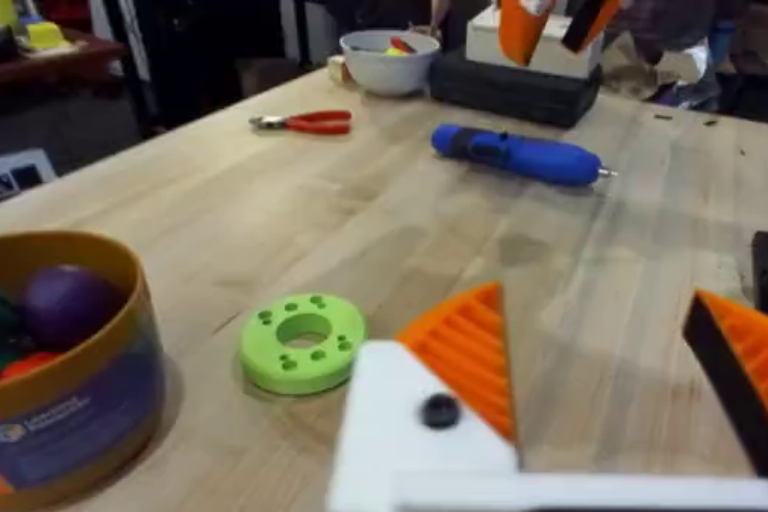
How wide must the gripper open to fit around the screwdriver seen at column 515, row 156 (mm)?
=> 45 millimeters.
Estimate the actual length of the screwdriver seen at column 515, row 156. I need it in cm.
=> 21.3 centimeters.
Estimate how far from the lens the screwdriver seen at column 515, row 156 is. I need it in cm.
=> 63.4 centimeters.
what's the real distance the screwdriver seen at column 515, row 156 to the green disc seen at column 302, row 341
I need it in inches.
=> 13.6 inches.
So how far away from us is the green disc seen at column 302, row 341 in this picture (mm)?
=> 402 millimeters.
